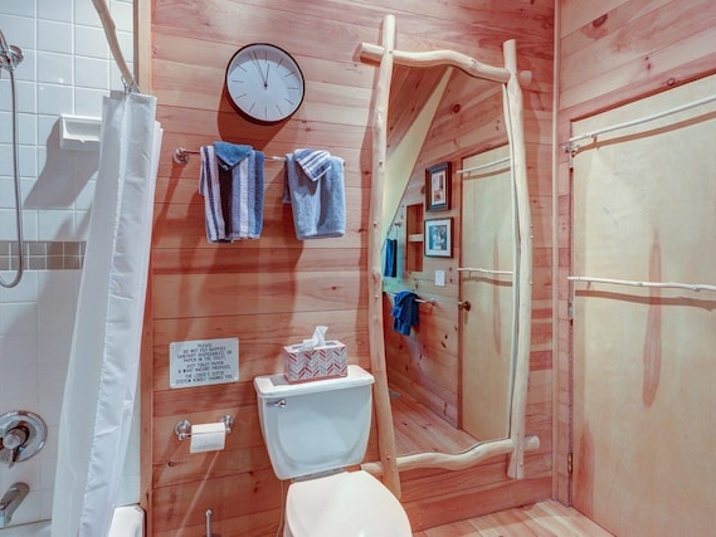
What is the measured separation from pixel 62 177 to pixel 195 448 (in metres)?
1.03

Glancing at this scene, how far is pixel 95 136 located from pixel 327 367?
1.13 meters

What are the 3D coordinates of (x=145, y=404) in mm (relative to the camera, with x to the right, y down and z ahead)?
(-764, 487, 1472)

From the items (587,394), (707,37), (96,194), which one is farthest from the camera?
(587,394)

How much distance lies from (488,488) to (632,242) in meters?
1.26

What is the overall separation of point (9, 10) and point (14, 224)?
694 millimetres

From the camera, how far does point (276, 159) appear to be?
61.6 inches

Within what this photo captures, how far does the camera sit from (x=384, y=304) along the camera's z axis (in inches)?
68.7

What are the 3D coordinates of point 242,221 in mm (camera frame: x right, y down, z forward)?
(-403, -162, 1433)

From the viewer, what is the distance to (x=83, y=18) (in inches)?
54.9

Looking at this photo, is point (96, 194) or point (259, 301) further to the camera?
point (259, 301)

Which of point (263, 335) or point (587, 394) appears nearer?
point (263, 335)

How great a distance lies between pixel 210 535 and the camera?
5.08 ft

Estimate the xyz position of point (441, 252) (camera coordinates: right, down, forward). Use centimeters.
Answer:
(36, -7, 181)

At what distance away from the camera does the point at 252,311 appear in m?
1.60

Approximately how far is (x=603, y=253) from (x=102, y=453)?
6.38 ft

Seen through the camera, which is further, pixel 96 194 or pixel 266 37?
pixel 266 37

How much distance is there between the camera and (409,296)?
5.83ft

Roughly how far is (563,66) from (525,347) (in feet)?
4.47

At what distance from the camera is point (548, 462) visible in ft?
6.76

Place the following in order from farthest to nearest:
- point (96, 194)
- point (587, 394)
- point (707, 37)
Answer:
1. point (587, 394)
2. point (707, 37)
3. point (96, 194)

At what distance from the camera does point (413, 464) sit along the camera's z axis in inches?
68.8

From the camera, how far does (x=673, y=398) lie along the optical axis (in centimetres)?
156
